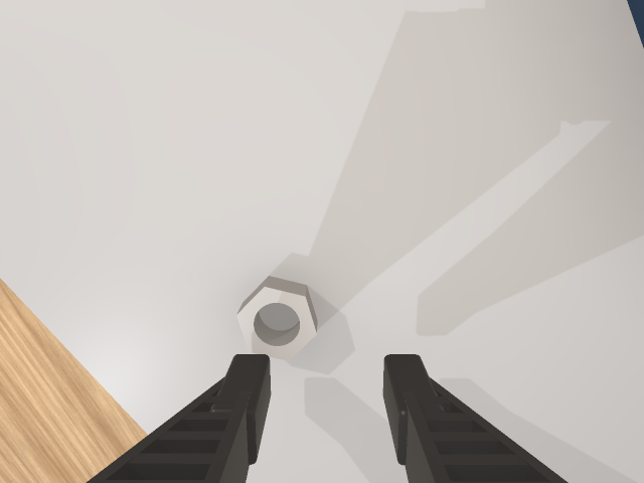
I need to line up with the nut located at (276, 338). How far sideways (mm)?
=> left 14 millimeters
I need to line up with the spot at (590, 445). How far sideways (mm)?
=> right 82 millimeters
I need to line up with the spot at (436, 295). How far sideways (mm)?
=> right 32 millimeters
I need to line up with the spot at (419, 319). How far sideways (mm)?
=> right 27 millimeters
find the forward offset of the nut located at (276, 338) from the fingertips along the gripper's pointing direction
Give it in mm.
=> approx. 10 millimeters
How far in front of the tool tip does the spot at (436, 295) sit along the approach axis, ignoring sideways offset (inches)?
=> approx. 0.7 inches
